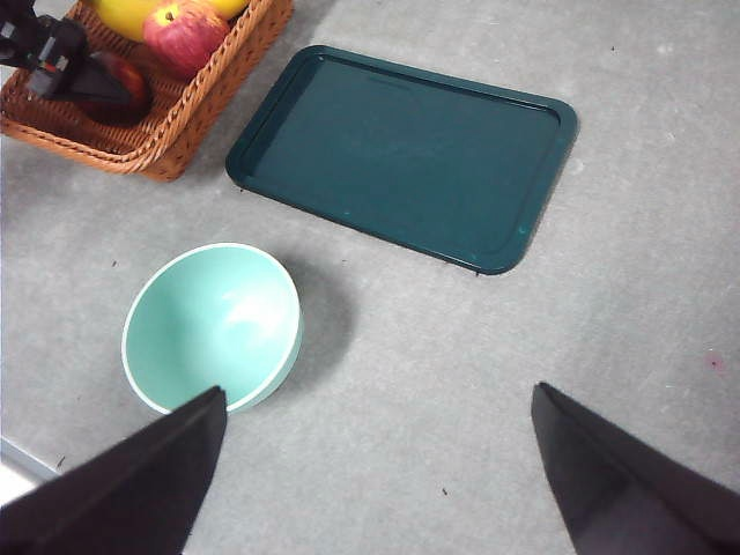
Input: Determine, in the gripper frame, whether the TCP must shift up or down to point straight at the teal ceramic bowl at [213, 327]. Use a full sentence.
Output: To aim directly at the teal ceramic bowl at [213, 327], the end effector must shift, in its own frame, down.
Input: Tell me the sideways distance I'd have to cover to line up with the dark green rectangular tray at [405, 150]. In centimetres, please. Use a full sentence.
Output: Centering the tool tip on the dark green rectangular tray at [405, 150] calls for a sideways translation of 2.2 cm to the right.
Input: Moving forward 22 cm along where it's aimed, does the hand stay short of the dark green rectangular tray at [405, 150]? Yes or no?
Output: Yes
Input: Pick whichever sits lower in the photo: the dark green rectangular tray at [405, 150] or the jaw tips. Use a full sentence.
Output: In the photo, the jaw tips appear lower than the dark green rectangular tray at [405, 150].
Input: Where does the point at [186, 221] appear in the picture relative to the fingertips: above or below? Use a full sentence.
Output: In the picture, the point at [186, 221] is above the fingertips.
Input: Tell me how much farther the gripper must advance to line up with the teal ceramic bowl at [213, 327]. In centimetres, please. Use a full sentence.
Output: Counting only the direction the gripper points, the teal ceramic bowl at [213, 327] is ahead of the jaw tips by 25.3 cm.
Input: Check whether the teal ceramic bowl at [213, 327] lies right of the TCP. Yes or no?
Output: No
